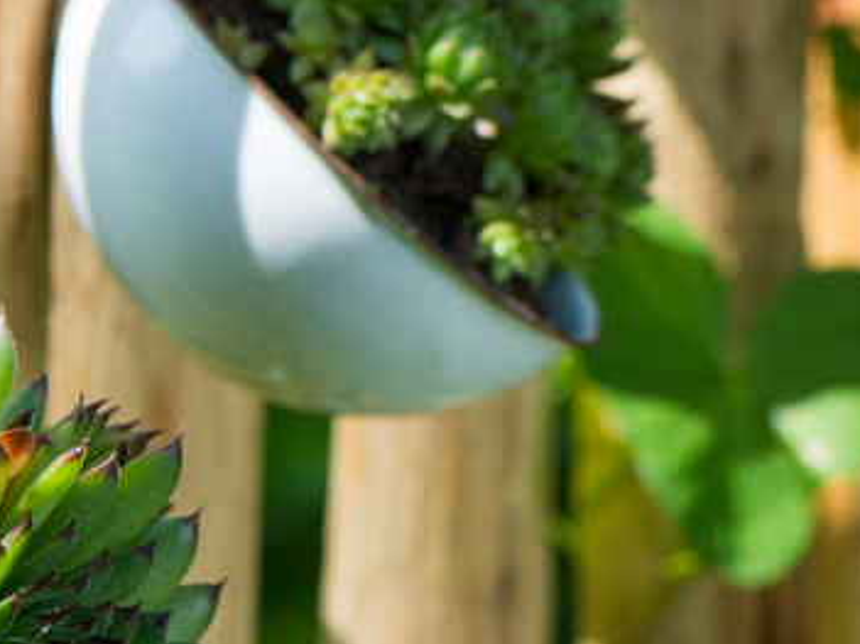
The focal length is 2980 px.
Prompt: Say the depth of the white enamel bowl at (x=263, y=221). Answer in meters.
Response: About 0.415m from the camera.

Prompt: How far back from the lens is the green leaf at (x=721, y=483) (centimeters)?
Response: Close to 60.1cm.

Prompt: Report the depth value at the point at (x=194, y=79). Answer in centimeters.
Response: Estimated at 42.0cm.

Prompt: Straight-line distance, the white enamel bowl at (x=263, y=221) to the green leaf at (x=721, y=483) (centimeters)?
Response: Straight line: 22.1cm.

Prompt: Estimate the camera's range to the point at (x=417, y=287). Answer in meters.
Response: About 0.412m from the camera.

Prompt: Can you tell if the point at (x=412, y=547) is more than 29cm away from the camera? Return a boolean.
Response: true

